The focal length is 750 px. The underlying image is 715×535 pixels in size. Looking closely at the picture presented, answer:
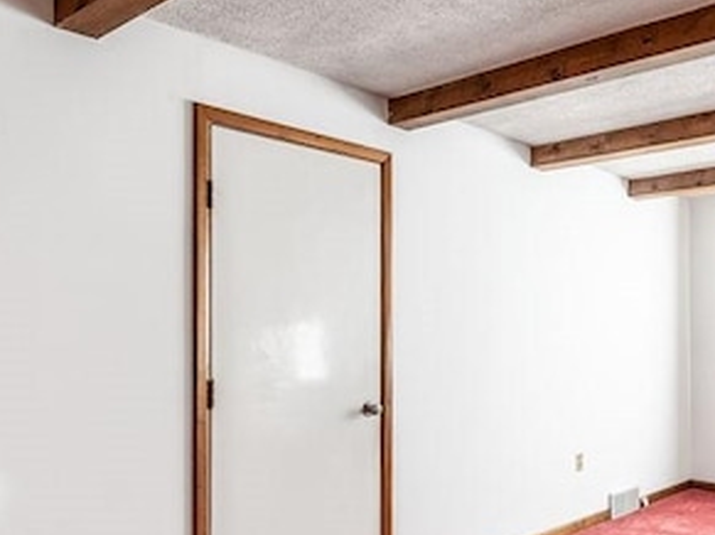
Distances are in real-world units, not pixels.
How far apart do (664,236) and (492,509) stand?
2.73m

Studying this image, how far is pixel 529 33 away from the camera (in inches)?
111

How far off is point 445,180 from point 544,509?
6.65 ft

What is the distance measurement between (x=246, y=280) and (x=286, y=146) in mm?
594

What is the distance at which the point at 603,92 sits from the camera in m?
3.43

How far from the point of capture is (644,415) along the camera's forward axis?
5.14 meters

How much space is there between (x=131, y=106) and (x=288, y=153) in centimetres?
62

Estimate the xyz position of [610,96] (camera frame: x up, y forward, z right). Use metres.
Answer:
(0.81, 3.49, 1.20)

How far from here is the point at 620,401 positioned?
4.93 metres

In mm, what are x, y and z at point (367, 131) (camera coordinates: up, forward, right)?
(607, 3590, 72)

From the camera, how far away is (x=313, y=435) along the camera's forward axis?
3.23 metres

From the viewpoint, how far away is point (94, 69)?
9.27 ft

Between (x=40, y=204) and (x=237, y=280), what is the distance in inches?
27.3

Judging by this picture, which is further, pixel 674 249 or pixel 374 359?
pixel 674 249

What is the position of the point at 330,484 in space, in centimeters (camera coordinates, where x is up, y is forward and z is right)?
(-95, 326, -11)

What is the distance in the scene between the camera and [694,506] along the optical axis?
487 centimetres

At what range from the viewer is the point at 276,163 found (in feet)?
10.6

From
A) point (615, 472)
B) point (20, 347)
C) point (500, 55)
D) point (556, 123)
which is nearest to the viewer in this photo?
point (20, 347)

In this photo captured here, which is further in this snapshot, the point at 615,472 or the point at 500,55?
the point at 615,472

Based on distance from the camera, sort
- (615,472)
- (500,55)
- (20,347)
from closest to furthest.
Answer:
(20,347) → (500,55) → (615,472)

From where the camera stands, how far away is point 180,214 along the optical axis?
2.95 m

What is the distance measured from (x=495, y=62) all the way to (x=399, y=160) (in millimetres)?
752

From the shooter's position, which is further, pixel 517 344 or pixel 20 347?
pixel 517 344
